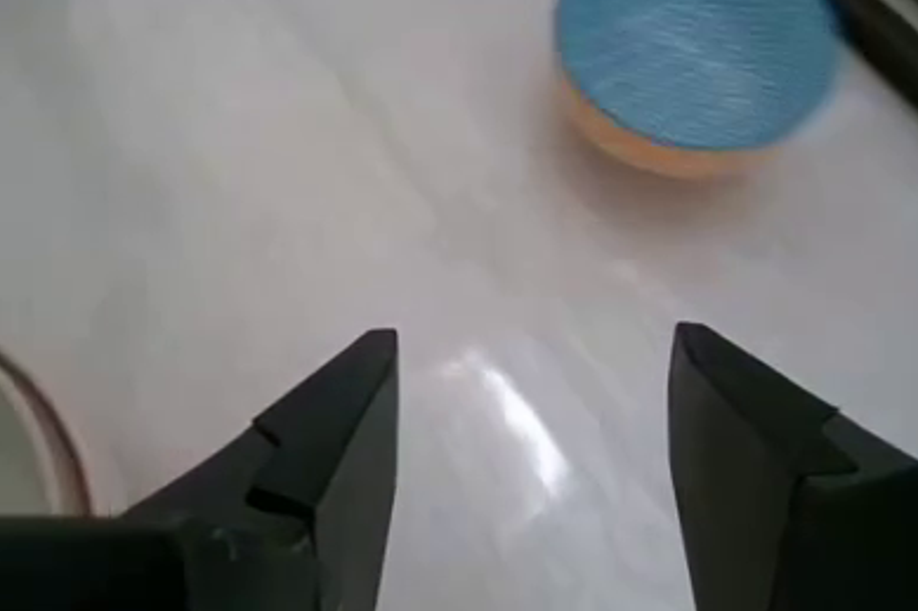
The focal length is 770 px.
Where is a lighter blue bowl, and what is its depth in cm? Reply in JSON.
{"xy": [694, 31], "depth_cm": 32.5}
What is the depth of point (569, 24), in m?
0.32
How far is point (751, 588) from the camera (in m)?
0.07
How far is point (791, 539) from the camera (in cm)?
6.3
